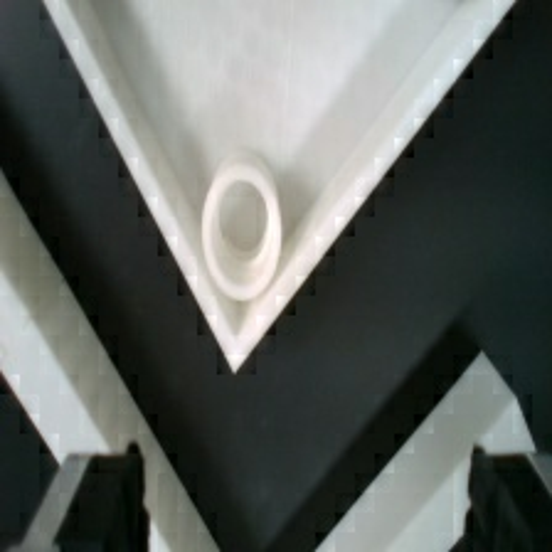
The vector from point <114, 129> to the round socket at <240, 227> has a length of 61mm.
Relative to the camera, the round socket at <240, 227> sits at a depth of 188mm.
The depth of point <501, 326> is 201mm.
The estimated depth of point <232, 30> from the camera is 172mm.
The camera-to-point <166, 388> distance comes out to 200mm.
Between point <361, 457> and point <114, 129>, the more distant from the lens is point <361, 457>.
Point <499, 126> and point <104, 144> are 183mm apart.
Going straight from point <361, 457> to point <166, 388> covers 105mm.
